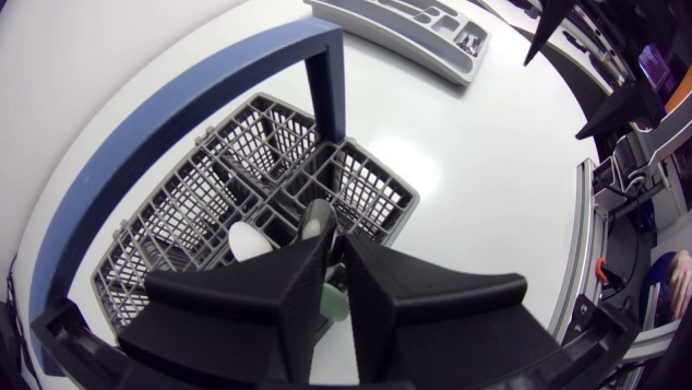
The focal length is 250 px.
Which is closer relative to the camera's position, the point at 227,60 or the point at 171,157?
the point at 227,60

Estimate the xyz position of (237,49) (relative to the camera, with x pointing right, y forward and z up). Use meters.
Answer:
(-0.033, 0.061, 0.044)

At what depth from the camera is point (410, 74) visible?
371mm

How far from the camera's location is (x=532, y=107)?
382mm

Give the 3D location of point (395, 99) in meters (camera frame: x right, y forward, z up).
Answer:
(0.075, 0.344, 0.140)

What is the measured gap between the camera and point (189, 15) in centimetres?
37.9

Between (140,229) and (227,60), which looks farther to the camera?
(140,229)

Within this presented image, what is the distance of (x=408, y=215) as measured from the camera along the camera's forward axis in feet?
0.487

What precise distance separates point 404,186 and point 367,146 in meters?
0.162

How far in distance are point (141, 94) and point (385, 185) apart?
0.483m

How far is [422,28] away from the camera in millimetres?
375

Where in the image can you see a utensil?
[317,220]

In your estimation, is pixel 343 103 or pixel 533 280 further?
pixel 533 280

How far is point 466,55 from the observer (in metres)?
0.365

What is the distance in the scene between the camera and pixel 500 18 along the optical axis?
60.5 centimetres

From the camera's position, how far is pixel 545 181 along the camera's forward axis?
0.313 meters

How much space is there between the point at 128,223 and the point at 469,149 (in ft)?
1.298

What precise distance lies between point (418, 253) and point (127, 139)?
26.6cm
